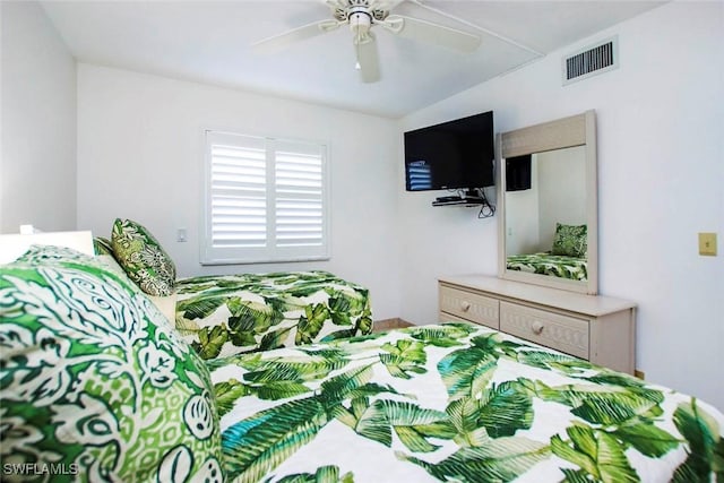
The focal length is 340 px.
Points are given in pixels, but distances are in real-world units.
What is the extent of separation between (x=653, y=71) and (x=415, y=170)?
1.84 metres

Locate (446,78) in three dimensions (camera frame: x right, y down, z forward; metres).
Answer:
(0.74, -1.42, 3.01)

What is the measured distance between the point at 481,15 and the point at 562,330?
1949mm

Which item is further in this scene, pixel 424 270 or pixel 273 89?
pixel 424 270

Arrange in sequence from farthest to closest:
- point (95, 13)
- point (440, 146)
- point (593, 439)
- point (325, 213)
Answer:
point (325, 213)
point (440, 146)
point (95, 13)
point (593, 439)

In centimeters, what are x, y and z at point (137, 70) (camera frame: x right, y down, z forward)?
(-187, -142, 287)

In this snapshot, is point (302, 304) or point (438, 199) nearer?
point (302, 304)

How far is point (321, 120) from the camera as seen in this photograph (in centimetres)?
373

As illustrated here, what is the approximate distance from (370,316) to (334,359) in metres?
1.15

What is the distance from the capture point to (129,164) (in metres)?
2.92

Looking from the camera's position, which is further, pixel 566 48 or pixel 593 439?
pixel 566 48

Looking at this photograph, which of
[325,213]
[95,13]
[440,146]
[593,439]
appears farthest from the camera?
[325,213]

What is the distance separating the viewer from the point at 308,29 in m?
1.84

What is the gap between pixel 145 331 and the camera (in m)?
0.62

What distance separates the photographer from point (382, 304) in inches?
162

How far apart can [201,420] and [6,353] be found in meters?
0.30

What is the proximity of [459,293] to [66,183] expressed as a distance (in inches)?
120

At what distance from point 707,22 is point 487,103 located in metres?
1.45

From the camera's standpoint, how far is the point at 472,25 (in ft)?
7.16

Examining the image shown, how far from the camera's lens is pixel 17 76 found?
172 cm

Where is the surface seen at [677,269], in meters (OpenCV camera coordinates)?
(1.77, 0.16, 1.94)

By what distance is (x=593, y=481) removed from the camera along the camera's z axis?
654 mm

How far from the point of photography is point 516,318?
229 cm
